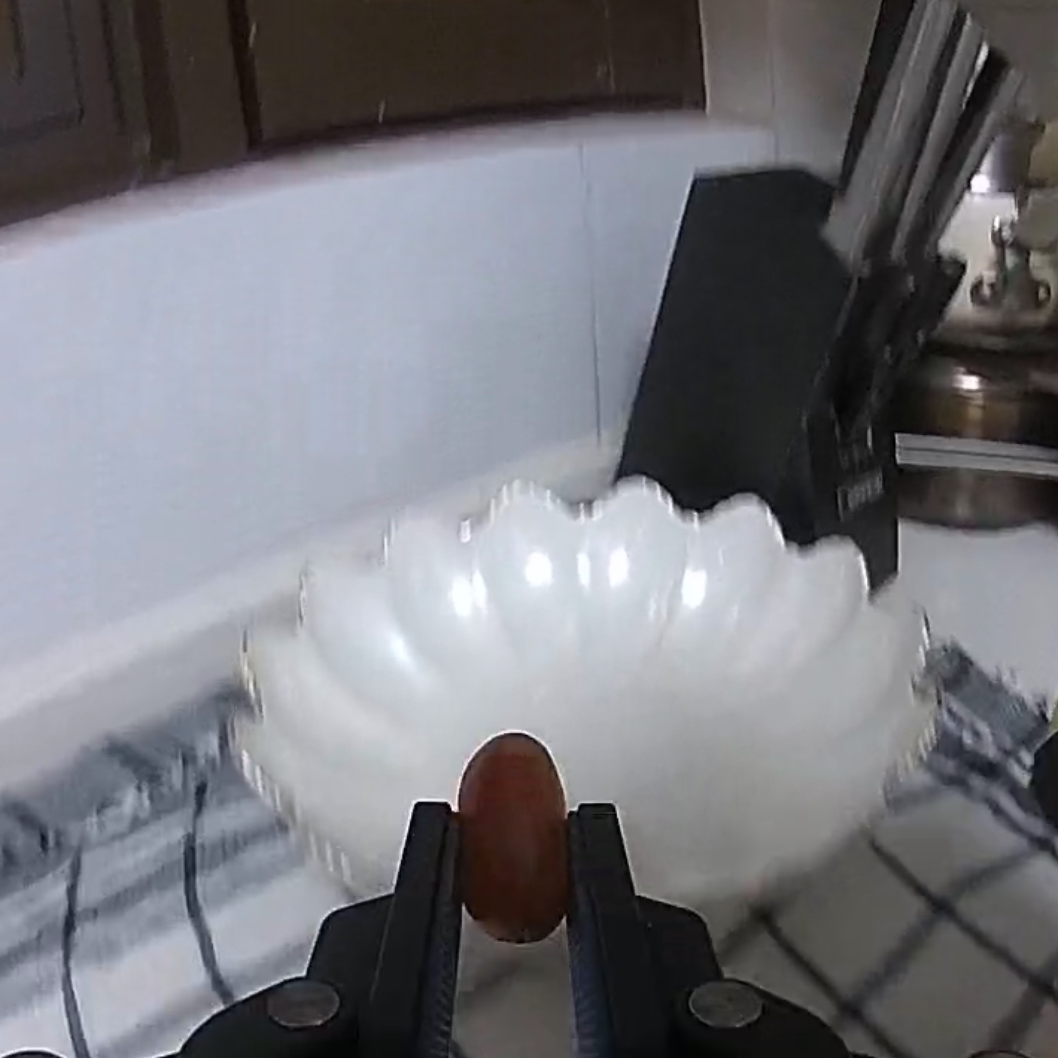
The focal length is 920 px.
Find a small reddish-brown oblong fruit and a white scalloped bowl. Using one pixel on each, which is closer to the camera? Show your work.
Small reddish-brown oblong fruit: pixel (508, 805), depth ~ 12.0 cm
White scalloped bowl: pixel (708, 677), depth ~ 43.2 cm
Depths: 12.0 < 43.2
Closer to the camera: small reddish-brown oblong fruit
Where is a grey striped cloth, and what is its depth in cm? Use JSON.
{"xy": [87, 920], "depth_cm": 34.0}
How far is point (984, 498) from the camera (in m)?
0.536
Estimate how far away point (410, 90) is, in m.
0.482
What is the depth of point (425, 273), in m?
0.469
